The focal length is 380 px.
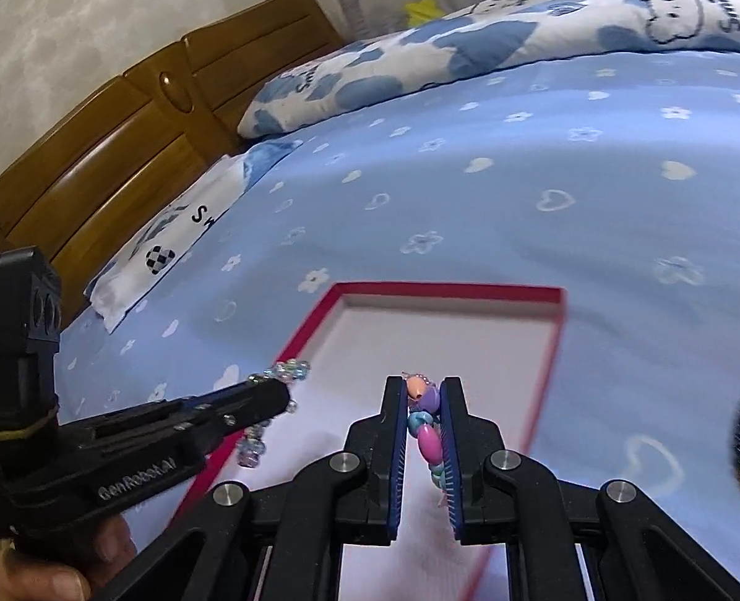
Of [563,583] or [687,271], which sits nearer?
[563,583]

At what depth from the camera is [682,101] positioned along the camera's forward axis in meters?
0.34

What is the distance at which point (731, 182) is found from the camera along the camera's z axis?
22.3 centimetres

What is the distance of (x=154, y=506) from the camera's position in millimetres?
280

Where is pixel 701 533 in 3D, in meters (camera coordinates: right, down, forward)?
(0.153, 0.117, 0.103)

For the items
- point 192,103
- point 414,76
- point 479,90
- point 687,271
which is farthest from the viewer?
point 192,103

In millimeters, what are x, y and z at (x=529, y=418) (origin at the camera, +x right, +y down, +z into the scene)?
(93, 71, 204)

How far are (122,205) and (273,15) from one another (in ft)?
3.38

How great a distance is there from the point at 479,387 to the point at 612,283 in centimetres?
12.5

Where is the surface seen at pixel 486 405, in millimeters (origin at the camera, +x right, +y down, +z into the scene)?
(72, 67, 226)

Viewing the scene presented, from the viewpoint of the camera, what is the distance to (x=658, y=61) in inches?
18.18

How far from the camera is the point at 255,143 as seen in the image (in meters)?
1.25

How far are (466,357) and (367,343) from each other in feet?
0.30

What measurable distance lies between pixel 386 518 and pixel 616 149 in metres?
0.44

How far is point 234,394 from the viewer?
0.568ft

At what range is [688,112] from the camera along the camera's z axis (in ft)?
1.05

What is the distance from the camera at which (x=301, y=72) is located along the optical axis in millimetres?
1196

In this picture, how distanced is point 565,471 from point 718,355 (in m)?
0.12

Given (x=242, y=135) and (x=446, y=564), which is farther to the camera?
(x=242, y=135)

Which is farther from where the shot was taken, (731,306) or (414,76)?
(414,76)

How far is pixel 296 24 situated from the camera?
1.37m

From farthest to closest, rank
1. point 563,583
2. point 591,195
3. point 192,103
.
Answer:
1. point 192,103
2. point 591,195
3. point 563,583

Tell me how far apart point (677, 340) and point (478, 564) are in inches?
7.04
